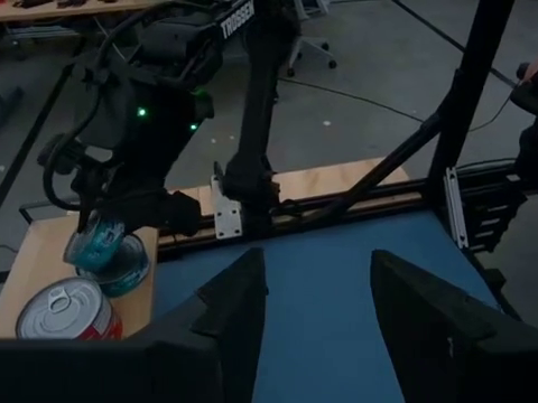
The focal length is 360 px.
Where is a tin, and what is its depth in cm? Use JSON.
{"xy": [67, 312], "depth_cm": 37.3}
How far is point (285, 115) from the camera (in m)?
2.668
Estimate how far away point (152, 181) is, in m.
0.393
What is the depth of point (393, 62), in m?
3.262
